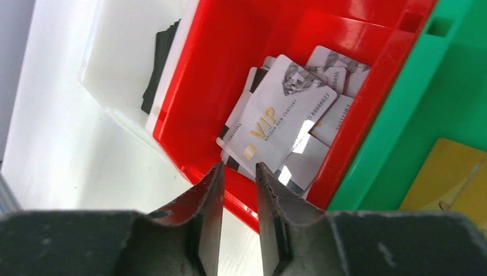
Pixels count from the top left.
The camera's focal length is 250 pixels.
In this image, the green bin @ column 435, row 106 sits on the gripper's right.
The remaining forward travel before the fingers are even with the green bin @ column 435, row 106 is 30 millimeters.
